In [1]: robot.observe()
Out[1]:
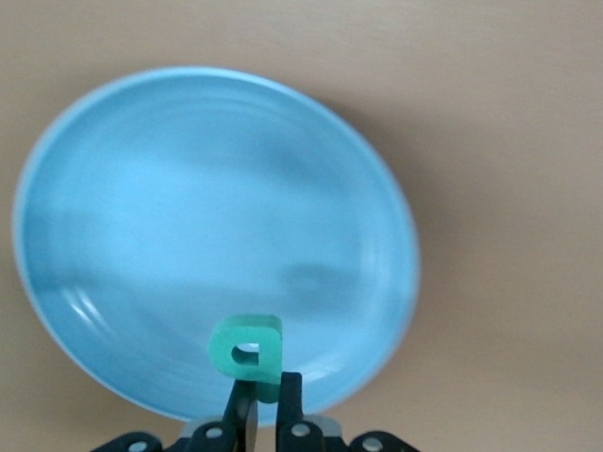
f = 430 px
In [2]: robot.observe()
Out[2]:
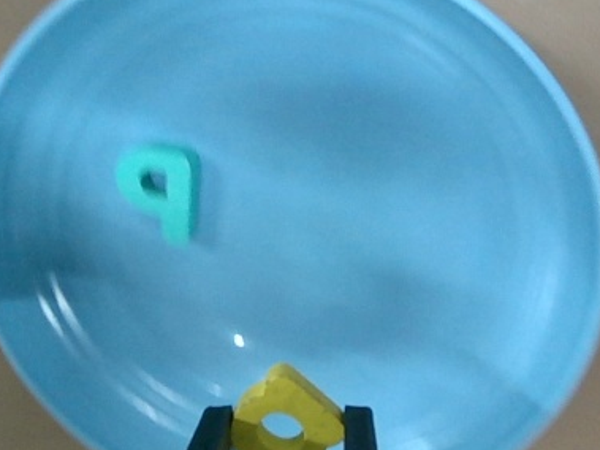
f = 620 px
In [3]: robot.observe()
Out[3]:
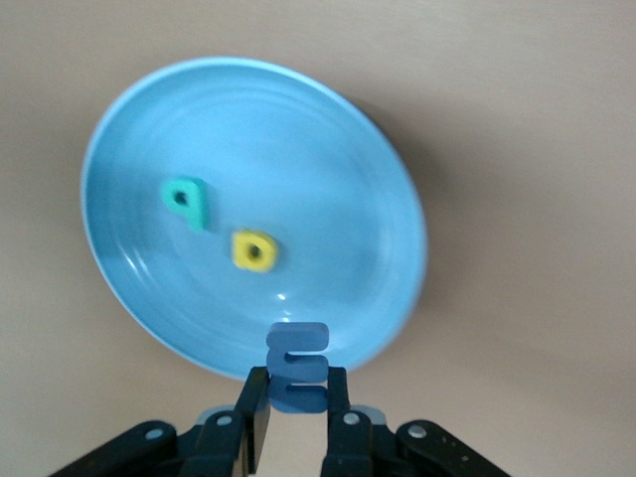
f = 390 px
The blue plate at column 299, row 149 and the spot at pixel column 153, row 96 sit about 8.0cm from each other.
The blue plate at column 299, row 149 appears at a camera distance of 21.1cm.
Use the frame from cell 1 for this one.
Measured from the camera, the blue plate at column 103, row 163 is 21.1cm away.
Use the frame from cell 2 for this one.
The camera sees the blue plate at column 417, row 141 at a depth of 18.7cm.
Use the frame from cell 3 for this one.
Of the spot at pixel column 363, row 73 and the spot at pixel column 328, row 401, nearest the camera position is the spot at pixel column 328, row 401.
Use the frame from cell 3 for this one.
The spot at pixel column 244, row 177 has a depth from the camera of 22.2cm.
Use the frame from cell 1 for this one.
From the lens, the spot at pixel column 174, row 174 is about 21.5cm away.
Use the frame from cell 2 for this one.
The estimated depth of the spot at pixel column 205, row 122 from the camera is 19.2cm.
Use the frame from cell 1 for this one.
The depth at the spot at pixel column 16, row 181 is 22.2cm.
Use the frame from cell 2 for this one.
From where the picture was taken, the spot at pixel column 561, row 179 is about 17.7cm away.
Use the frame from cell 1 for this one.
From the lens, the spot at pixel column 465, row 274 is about 23.8cm away.
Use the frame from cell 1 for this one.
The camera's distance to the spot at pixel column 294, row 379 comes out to 15.3cm.
